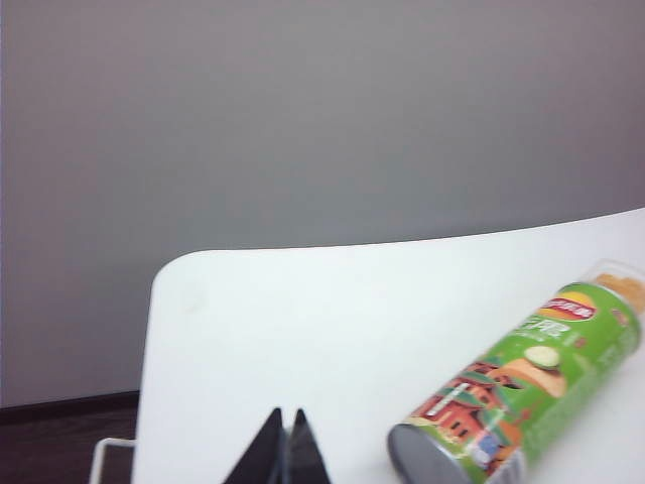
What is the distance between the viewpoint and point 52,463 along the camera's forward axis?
3.328 feet

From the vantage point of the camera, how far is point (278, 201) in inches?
32.56

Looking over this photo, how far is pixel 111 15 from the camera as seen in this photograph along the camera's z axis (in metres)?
0.60

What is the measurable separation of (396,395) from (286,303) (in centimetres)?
13.7

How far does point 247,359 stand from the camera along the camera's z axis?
0.37m

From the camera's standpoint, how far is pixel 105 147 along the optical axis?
27.86 inches

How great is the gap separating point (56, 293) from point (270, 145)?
49.7 centimetres

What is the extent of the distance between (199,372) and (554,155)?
31.05 inches

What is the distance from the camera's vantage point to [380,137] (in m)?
0.78

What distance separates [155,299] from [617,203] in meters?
0.97

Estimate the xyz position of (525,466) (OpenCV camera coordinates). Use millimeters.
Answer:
(108, 124, 256)

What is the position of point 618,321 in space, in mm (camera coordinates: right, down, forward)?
(203, 55, 325)

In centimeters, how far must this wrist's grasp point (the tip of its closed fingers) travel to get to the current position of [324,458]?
24.6

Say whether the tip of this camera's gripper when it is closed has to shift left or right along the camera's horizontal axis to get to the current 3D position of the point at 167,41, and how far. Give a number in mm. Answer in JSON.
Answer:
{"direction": "left", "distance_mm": 215}

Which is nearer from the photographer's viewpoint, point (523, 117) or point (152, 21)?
point (152, 21)

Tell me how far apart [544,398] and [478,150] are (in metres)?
0.64

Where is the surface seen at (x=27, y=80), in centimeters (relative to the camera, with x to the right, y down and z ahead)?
(-41.7, -22.4, 63.0)

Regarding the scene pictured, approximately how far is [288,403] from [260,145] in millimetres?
505

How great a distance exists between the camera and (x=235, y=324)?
40.6 cm

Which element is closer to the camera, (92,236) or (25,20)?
(25,20)

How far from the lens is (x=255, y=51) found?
0.66 meters

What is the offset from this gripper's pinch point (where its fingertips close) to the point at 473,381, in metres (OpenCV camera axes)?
(0.097, 0.048, 0.189)

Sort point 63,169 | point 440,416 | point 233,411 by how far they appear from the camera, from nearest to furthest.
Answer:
1. point 440,416
2. point 233,411
3. point 63,169

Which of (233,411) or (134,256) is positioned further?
(134,256)

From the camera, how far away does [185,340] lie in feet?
1.27

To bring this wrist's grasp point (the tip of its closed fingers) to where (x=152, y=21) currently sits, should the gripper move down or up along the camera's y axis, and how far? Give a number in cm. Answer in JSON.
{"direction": "up", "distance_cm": 33.4}

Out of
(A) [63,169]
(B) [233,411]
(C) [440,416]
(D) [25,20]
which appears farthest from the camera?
(A) [63,169]
